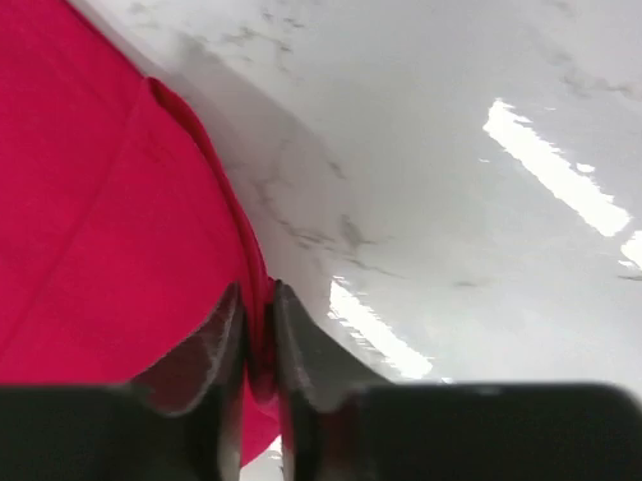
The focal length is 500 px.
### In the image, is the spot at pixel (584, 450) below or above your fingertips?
below

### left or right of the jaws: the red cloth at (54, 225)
left

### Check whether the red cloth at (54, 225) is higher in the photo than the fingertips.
yes

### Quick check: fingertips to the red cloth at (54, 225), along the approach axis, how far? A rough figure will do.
5 centimetres

